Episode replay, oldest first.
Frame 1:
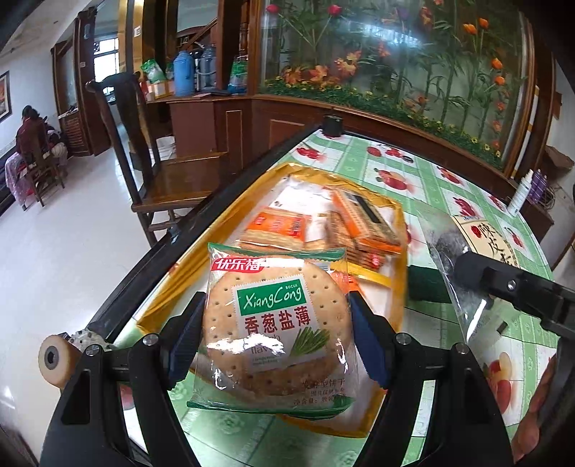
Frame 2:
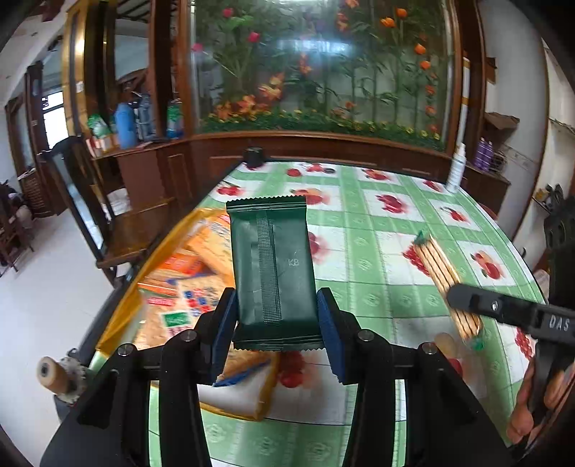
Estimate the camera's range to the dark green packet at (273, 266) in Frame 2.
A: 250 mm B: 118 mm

B

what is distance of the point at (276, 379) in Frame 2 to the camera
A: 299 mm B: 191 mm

B

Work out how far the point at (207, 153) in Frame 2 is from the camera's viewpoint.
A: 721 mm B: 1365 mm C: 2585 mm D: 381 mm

B

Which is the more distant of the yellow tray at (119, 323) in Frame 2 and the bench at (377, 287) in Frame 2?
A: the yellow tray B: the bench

B

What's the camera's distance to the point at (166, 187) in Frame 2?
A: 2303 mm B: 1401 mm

B

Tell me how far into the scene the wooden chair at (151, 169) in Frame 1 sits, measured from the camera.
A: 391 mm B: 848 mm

B

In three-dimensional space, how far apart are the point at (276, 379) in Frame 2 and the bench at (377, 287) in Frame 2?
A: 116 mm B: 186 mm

B

